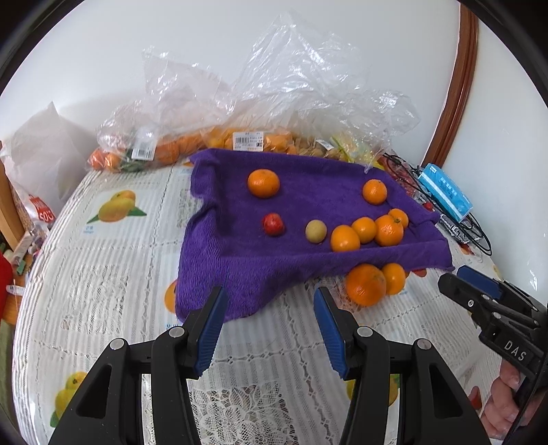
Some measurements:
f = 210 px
is the point at 278,337 closer than 0.2 m to the camera
Yep.

Please identify which of the point at 397,225 and the point at 288,126 is nearest the camera.
The point at 397,225.

Depth reading at the point at 139,180 (meters)? No need to be exact.
0.27 m.

hey which is further back, the point at 279,172 or the point at 211,343
The point at 279,172.

I want to know how far the point at 351,74 is from the camera. Give it in meters. No need to be exact.
0.22 m.

How far does the point at 278,337 sit from the point at 139,180 (meters)? No need to be exact.
0.29 m.

